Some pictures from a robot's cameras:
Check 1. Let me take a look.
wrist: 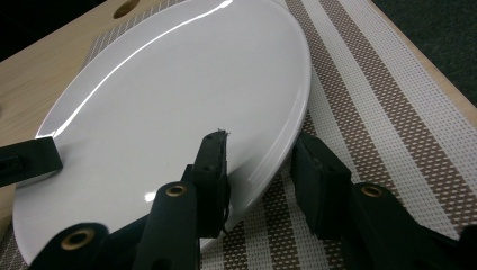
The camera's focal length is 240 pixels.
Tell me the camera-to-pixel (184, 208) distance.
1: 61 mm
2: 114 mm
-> 1
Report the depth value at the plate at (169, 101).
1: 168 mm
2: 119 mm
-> 1
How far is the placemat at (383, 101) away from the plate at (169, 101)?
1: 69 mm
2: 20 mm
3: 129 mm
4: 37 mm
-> 3
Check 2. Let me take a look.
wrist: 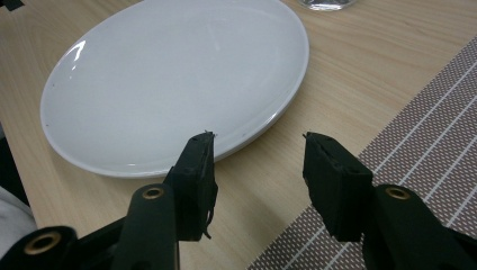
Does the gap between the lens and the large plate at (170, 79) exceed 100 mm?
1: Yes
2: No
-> 1
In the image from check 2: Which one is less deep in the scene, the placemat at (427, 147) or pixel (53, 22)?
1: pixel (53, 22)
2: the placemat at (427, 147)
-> 2
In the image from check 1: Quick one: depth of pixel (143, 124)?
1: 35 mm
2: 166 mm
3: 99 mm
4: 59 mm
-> 2
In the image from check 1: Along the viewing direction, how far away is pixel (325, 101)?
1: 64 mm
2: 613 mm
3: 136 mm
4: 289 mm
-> 3
